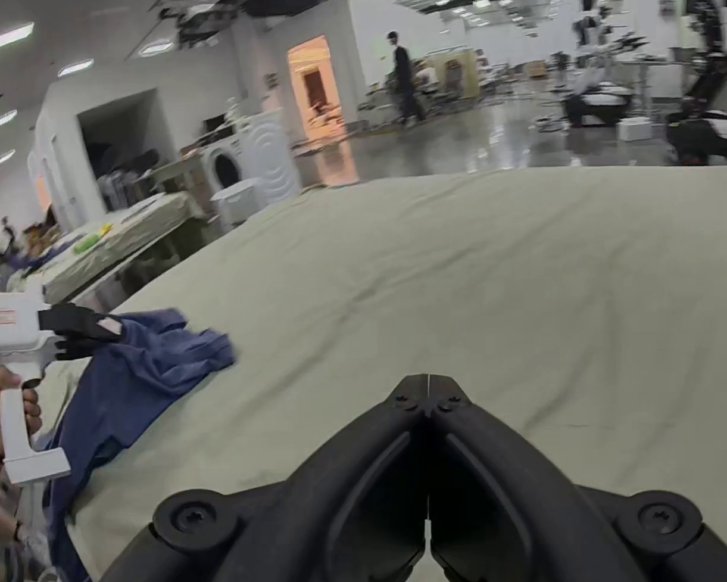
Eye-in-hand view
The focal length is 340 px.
Question: Roughly how far is the spot at pixel x=302, y=168 from the spot at pixel x=424, y=172 in the actual scene? Tell me briefly.
Answer: They're about 7.8 feet apart.

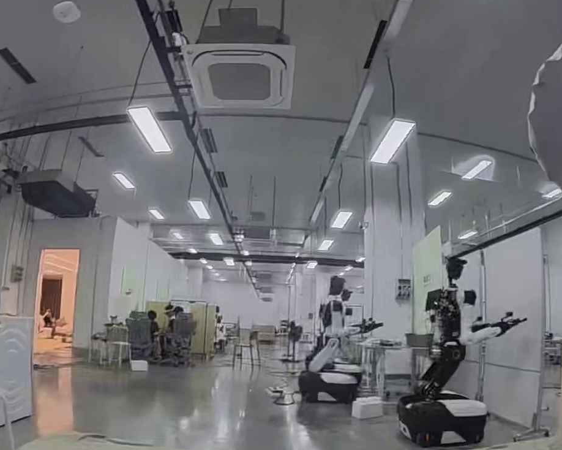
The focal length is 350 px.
Question: Roughly how far is the spot at pixel x=451, y=15 from the spot at pixel x=416, y=408 in the actual scene? Tell me briefly.
Answer: They're about 16.6 feet apart.

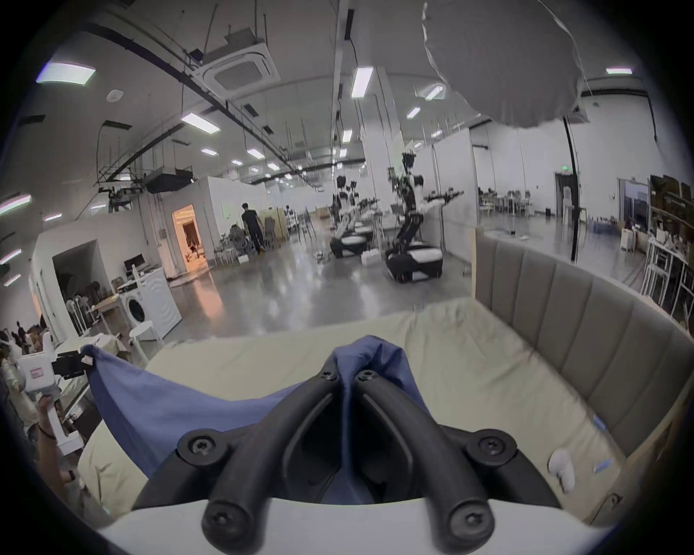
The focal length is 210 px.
Question: Roughly how far is the spot at pixel x=391, y=110 from the spot at pixel x=390, y=132 in the actual scene? Tell me briefly.
Answer: They're about 2.5 feet apart.

